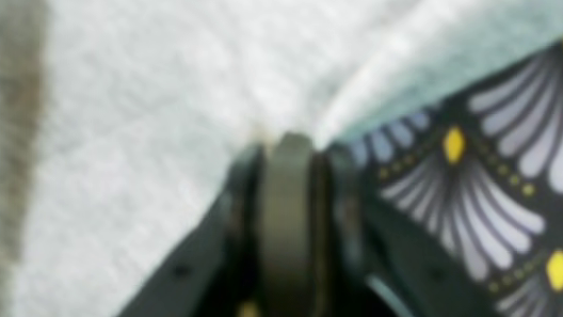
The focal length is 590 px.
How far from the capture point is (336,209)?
96mm

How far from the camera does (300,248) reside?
9.2 cm

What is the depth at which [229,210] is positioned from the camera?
3.72 inches

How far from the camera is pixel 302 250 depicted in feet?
0.300

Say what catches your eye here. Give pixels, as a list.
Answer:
- cloth [110, 57]
